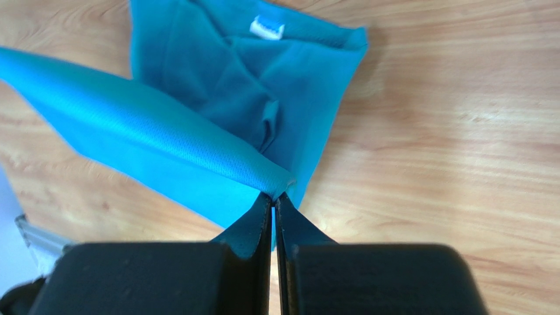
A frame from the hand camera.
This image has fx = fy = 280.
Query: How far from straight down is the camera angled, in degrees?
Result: Approximately 35°.
